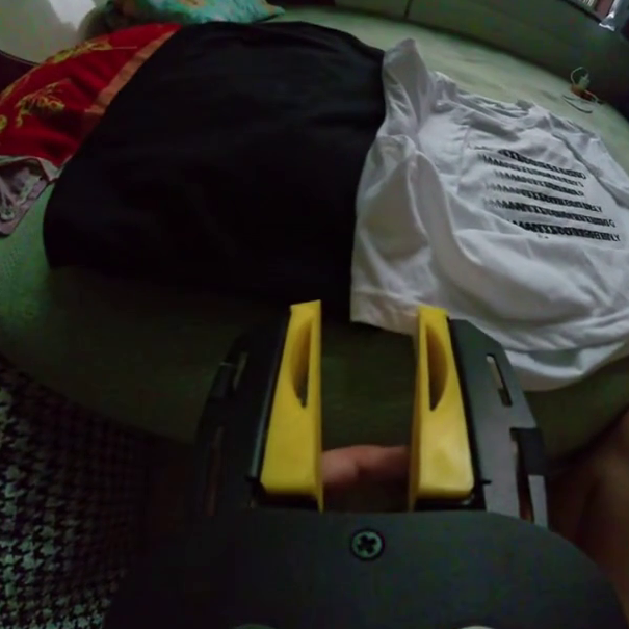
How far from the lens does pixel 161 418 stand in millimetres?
274

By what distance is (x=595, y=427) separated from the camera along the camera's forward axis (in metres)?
0.24

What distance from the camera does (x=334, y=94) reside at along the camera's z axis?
0.28 meters

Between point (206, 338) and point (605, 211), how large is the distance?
63.0 cm

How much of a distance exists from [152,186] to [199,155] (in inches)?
1.86

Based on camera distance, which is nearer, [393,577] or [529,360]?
[393,577]

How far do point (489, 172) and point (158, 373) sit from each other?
1.566 ft

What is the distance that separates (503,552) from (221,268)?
0.786 feet

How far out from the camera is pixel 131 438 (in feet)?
1.96

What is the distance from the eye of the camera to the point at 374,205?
0.781 ft

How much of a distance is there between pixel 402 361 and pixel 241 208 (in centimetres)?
18.7

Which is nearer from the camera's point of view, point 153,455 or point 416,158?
point 416,158

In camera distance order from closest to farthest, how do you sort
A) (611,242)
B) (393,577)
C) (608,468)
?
(393,577)
(608,468)
(611,242)

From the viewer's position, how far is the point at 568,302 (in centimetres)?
23.3

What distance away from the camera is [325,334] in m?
0.25

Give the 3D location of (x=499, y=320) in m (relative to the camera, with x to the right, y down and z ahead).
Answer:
(0.177, 0.005, 0.244)

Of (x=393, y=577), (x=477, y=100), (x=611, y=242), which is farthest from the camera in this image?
(x=477, y=100)

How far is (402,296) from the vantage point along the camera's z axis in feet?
0.79

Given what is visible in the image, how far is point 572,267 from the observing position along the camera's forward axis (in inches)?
10.27

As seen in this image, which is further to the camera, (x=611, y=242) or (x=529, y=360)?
(x=611, y=242)

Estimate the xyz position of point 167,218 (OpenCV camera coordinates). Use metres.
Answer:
(-0.119, -0.075, 0.216)

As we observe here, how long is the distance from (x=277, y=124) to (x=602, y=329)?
1.333 feet

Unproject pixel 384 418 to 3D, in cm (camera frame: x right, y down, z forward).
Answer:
(5.9, 9.1, 24.0)
